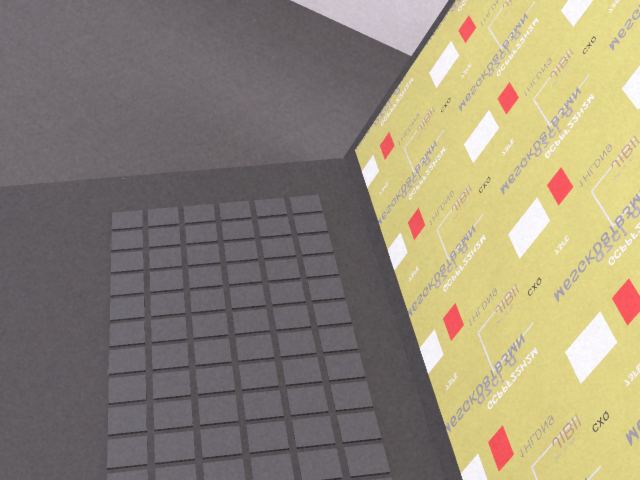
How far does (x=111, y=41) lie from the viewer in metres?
0.81

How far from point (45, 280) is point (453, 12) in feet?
0.82

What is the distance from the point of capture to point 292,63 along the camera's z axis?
0.78 metres

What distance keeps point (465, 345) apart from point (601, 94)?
0.376ft

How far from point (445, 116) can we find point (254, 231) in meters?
0.12

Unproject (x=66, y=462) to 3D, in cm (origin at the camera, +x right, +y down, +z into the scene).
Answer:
(-10.2, 8.9, 45.7)

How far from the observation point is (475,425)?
17.35 inches

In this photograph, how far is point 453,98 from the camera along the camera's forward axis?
558mm

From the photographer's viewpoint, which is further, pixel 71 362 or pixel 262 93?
pixel 262 93

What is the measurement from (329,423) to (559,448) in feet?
0.37

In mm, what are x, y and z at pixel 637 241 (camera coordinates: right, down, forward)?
(111, 1, 396)

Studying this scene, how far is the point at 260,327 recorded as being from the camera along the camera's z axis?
0.52 metres

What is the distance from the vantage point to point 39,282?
55.6 centimetres

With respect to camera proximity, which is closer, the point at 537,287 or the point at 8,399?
the point at 537,287

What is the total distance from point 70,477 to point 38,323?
10.2 cm

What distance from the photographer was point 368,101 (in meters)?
0.73

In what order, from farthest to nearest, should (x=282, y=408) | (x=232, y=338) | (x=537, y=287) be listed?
(x=232, y=338)
(x=282, y=408)
(x=537, y=287)

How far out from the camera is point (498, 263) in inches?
18.44

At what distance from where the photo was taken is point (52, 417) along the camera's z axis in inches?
18.83

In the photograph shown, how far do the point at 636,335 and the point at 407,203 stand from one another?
198mm

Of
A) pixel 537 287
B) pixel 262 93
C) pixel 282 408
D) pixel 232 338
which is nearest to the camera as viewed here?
pixel 537 287

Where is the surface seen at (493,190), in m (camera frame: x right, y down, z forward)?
(0.075, -0.021, 0.493)

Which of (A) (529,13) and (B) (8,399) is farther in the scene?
(A) (529,13)
